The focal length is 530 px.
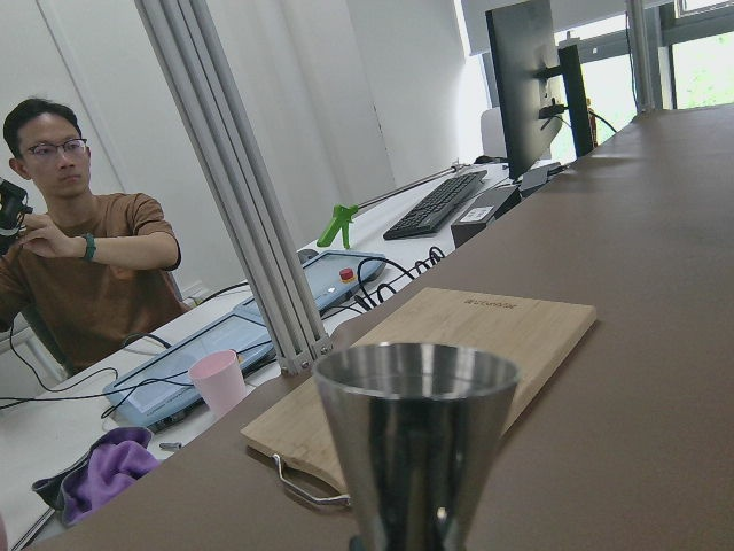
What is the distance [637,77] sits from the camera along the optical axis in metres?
1.331

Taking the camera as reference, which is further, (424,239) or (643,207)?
(424,239)

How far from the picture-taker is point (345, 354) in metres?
0.135

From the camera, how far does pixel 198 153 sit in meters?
0.558

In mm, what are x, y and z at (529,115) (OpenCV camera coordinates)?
(339, -343, 1119)

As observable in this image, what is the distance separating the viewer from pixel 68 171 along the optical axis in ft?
4.521

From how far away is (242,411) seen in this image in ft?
1.999

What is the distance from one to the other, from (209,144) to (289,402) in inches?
11.22

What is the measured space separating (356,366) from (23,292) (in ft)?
5.146

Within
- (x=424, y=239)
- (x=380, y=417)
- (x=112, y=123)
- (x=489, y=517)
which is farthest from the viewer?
(x=112, y=123)

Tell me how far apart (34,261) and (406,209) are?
3.281 ft

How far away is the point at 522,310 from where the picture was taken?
0.616 meters

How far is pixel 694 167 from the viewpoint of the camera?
93.7 centimetres

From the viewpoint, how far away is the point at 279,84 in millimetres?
2683

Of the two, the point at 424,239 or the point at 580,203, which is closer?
the point at 580,203

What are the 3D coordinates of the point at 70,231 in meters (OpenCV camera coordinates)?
(-0.809, -0.129, 1.450)

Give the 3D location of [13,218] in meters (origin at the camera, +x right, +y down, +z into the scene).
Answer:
(-0.680, -0.115, 1.019)

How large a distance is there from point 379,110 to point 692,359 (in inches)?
85.88

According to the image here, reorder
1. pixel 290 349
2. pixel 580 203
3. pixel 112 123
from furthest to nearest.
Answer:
pixel 112 123 > pixel 580 203 > pixel 290 349

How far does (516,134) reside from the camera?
1.056m

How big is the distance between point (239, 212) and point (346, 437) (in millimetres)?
501

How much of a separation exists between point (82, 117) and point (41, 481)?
1993 mm
